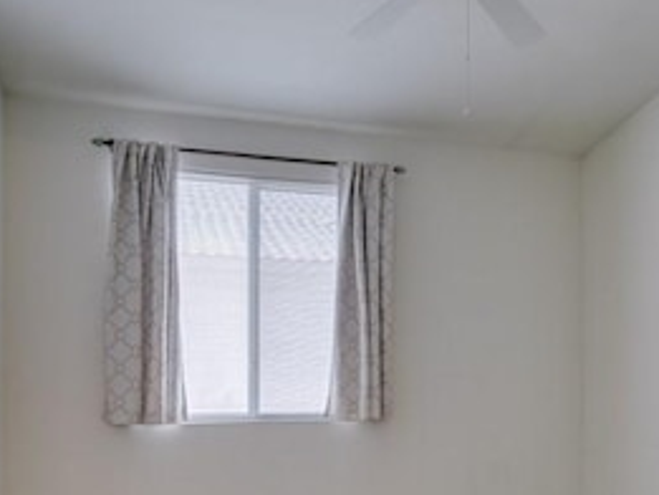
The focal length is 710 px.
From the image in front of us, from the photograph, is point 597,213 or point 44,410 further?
point 597,213

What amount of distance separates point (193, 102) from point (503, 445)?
2.94 m

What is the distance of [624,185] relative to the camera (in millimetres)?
4583

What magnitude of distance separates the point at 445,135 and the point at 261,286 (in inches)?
62.2

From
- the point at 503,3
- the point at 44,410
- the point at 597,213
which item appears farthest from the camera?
the point at 597,213

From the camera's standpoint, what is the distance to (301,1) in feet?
11.5

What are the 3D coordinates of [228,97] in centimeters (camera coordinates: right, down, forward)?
(-55, -82, 432)

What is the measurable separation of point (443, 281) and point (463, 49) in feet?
5.01

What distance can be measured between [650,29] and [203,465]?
11.3 feet

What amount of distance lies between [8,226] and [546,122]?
328cm

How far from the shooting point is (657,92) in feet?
14.2

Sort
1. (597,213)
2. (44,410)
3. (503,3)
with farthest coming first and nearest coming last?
(597,213) > (44,410) > (503,3)

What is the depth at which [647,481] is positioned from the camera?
406 centimetres

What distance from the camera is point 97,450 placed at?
13.4ft

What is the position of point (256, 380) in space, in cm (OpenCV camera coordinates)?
(-44, 83, 437)

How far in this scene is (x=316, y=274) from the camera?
454cm

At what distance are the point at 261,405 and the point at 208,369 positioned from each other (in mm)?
388

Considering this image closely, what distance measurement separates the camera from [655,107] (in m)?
4.35

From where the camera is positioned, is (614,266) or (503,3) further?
(614,266)

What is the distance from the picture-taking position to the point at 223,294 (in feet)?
14.4

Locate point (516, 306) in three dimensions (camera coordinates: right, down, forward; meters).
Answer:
(1.31, 0.42, 4.85)

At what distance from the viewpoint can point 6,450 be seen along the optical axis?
3.96m

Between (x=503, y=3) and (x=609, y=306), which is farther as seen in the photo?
(x=609, y=306)
